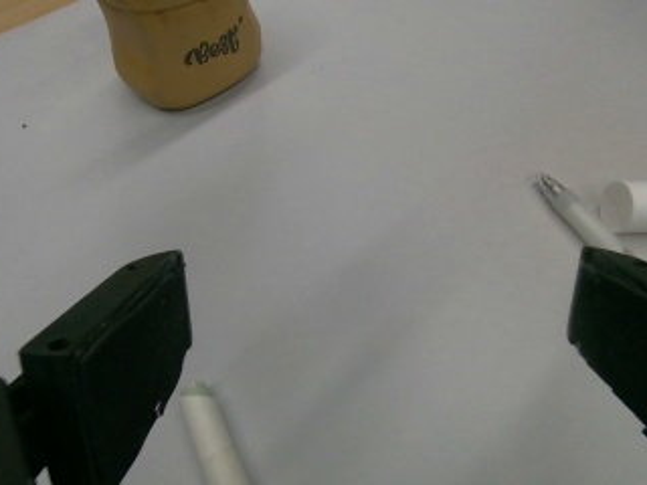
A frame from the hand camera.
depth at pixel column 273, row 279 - 20.0 cm
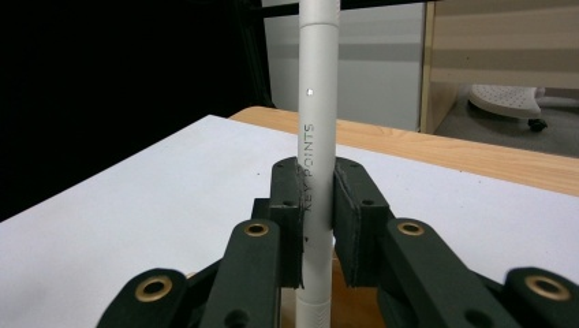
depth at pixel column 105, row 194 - 36.1 cm
